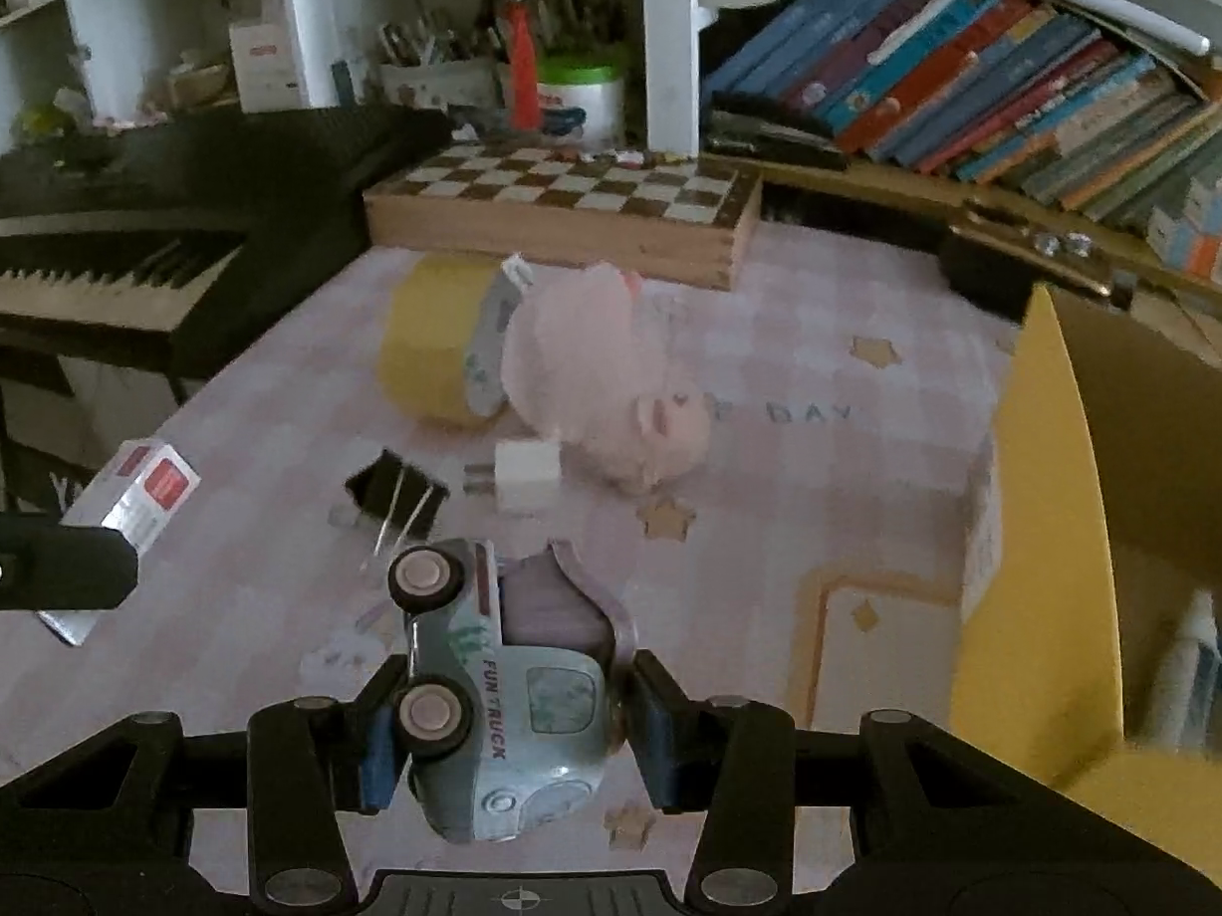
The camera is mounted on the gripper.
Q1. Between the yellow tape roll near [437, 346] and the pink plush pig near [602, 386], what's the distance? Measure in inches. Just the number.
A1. 3.0

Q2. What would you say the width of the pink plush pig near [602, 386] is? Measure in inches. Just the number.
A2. 2.8

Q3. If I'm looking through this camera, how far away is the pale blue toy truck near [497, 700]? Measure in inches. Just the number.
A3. 4.5

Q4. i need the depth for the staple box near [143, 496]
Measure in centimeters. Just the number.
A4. 16.3

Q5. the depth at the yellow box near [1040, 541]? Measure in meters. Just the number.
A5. 0.191

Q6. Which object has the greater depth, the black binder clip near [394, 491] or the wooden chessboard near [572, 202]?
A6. wooden chessboard

